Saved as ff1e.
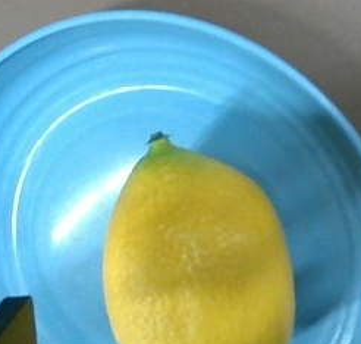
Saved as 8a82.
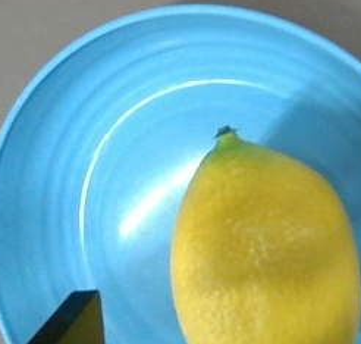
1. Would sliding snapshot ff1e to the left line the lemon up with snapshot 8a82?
No.
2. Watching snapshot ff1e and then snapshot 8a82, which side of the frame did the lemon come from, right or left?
Left.
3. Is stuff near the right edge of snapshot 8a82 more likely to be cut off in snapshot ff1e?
No.
